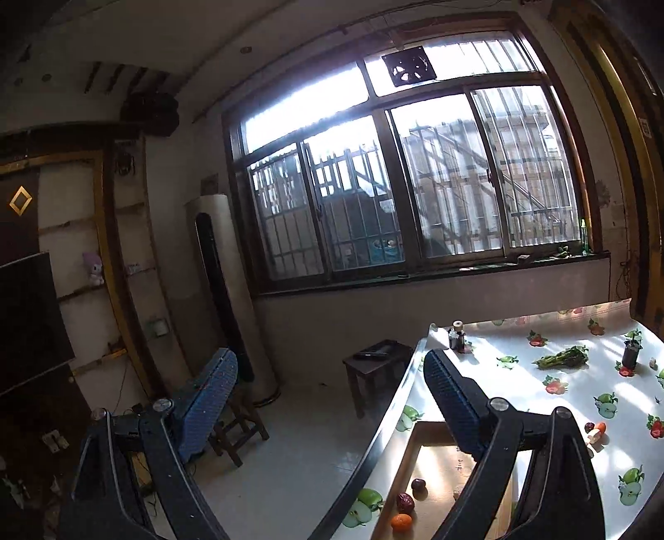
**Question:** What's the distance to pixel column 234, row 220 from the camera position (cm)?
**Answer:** Estimated at 204.6 cm.

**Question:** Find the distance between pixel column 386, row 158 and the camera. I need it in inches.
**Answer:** It's 59.5 in away.

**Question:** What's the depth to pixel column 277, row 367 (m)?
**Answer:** It's about 2.224 m away.

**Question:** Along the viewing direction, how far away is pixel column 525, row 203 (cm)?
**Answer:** Roughly 118.3 cm.

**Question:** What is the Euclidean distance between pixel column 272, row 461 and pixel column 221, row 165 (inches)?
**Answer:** Estimated: 92.8 in.

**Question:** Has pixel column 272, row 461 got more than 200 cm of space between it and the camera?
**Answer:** no

